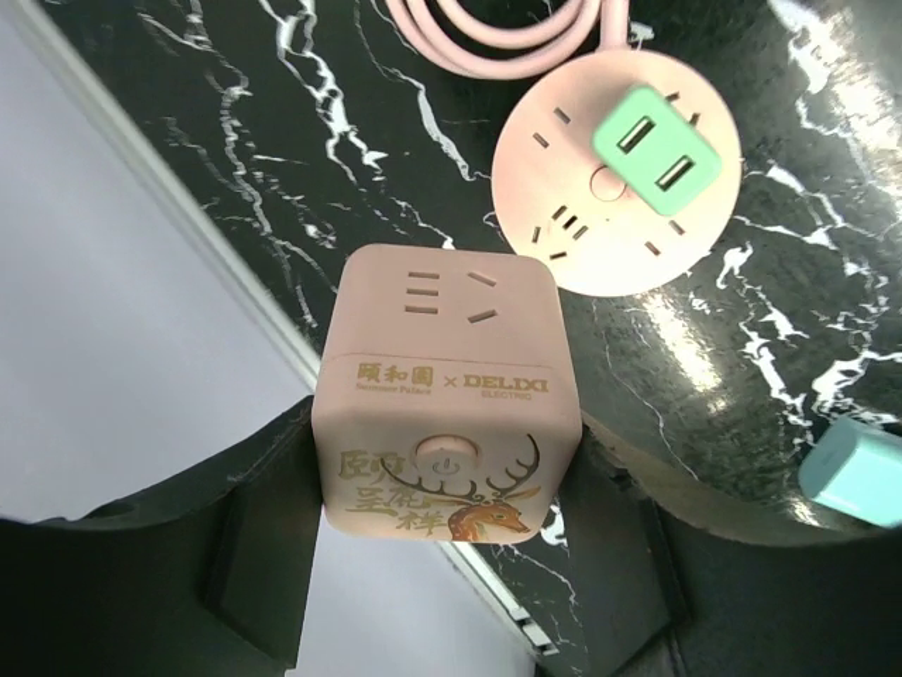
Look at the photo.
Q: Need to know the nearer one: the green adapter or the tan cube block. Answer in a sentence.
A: Comparing how far the green adapter and the tan cube block are from the camera, the nearer is the tan cube block.
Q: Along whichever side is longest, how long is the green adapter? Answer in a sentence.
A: The estimate for the length of the green adapter is 1.5 inches.
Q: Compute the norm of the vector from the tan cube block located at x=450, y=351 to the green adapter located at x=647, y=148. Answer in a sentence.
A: Taking depth into account, the tan cube block and the green adapter are 4.3 inches apart.
